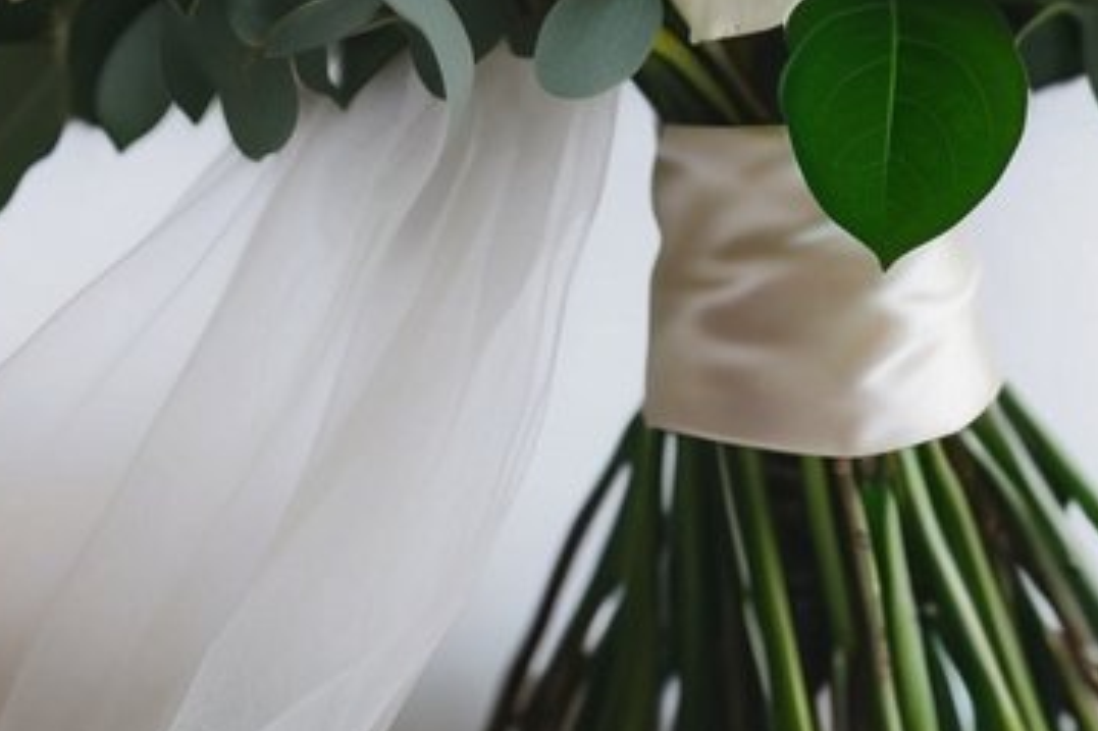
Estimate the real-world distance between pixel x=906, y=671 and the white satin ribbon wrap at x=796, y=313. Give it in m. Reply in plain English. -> I get 0.058 meters.
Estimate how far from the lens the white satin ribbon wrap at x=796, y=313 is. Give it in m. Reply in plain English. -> Approximately 0.682 meters.
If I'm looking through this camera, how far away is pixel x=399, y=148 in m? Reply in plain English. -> 0.681 meters.
